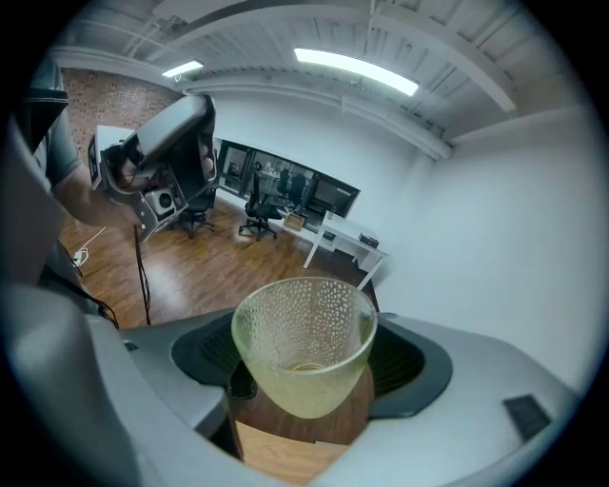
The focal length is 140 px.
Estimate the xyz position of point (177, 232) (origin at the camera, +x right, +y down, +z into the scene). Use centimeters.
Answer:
(-175.4, -9.1, 163.7)

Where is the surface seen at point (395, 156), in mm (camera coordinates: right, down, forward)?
(1563, -1409, 2020)

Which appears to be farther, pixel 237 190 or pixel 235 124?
pixel 237 190

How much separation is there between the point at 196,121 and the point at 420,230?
6.911 ft

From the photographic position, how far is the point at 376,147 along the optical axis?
6.781ft

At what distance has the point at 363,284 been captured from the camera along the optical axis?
6.344ft

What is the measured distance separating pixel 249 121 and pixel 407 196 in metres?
3.336

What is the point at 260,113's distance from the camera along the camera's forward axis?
2.303m

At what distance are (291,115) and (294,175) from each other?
3.856 feet

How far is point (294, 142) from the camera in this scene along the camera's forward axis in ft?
7.843

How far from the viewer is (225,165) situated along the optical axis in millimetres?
3161

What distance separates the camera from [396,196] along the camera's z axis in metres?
2.215

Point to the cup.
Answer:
[302,342]

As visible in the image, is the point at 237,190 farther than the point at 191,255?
Yes

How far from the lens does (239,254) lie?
1795 millimetres

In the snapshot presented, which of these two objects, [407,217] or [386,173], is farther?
[386,173]

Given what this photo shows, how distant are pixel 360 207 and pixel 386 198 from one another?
50.2cm

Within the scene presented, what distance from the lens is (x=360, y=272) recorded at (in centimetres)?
249.1
